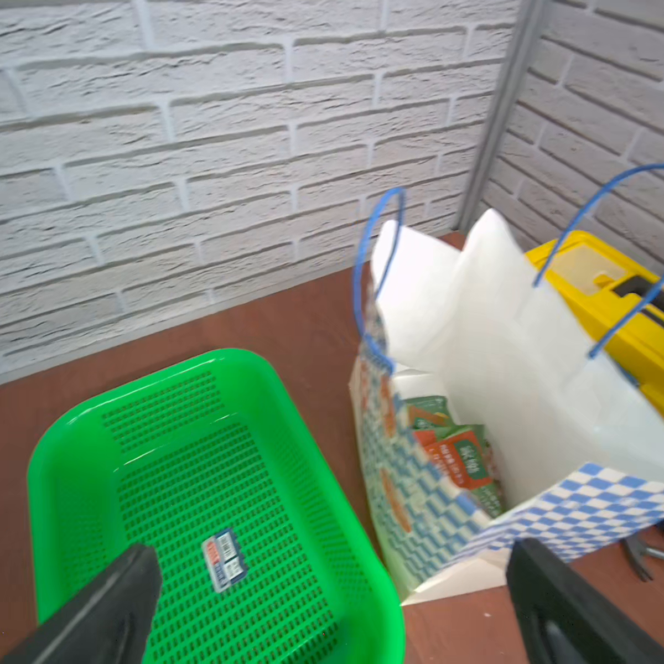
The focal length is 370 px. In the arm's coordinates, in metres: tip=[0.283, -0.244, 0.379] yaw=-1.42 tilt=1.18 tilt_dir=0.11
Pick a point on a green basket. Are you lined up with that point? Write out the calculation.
Green basket: at (187, 455)
Where the gripper would land if lowered vertically: (302, 644)
Offset right in the image ≈ -0.158 m
Offset up in the image ≈ 0.180 m
Image right, in the arm's axes = (cos(yaw), sin(yaw)) = (cos(-1.42), sin(-1.42)) = (0.150, -0.989)
Image up, in the arm's axes = (-sin(yaw), cos(yaw)) = (0.989, 0.150)
Move = offset right · image right + offset up · image up = -0.158 · (0.150, -0.989) + 0.180 · (0.989, 0.150) = (0.154, 0.183) m
Target = tip + move = (0.283, -0.244) + (0.154, 0.183) = (0.437, -0.061) m
Distance to move = √(0.154² + 0.183²) = 0.239 m
Lined up (within 0.02 m)? 0.239 ≥ 0.02, so no
